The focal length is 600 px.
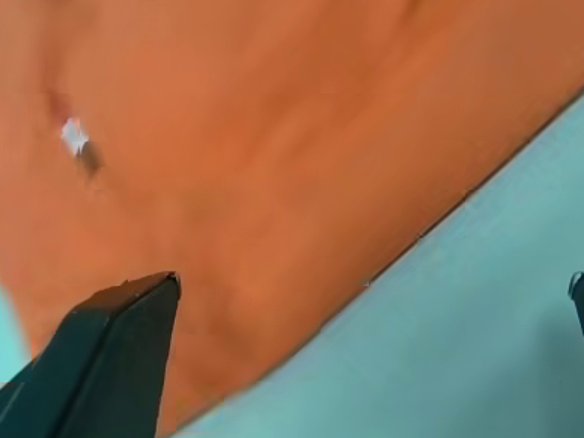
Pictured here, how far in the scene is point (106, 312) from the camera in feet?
0.25

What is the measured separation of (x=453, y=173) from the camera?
5.42 inches

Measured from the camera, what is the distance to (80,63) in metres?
0.20

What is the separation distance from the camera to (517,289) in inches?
4.73

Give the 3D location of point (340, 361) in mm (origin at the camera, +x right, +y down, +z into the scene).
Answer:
(11, 33, 133)

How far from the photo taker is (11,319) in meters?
0.19

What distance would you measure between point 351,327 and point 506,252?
38 mm

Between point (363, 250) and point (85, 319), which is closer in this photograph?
point (85, 319)

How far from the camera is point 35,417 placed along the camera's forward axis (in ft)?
0.20

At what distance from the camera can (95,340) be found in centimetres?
7.1

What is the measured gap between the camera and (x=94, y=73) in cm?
20.0

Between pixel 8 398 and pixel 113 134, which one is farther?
pixel 113 134

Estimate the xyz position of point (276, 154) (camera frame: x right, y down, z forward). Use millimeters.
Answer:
(-4, -17, 157)

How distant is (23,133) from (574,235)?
177 millimetres

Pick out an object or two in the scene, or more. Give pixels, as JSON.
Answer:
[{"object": "shorts", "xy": [291, 83]}]

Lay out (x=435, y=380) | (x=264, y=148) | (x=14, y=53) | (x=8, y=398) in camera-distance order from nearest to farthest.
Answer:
1. (x=8, y=398)
2. (x=435, y=380)
3. (x=264, y=148)
4. (x=14, y=53)

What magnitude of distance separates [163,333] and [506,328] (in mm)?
69
